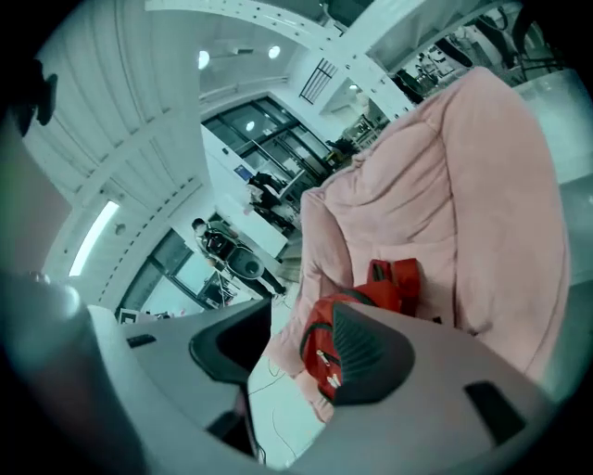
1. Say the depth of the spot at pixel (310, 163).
About 4.55 m from the camera.
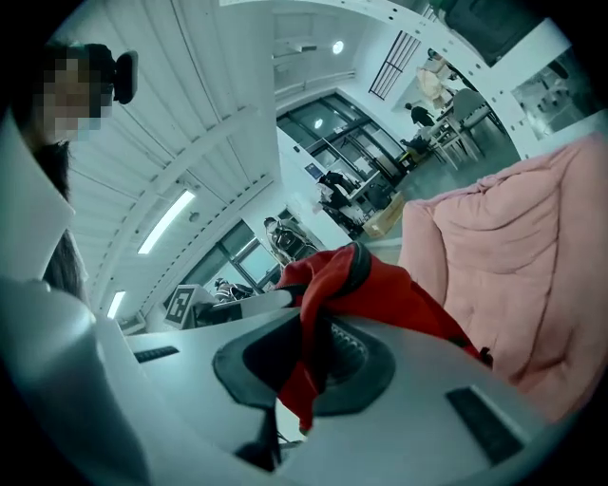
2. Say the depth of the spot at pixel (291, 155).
About 3.36 m from the camera.
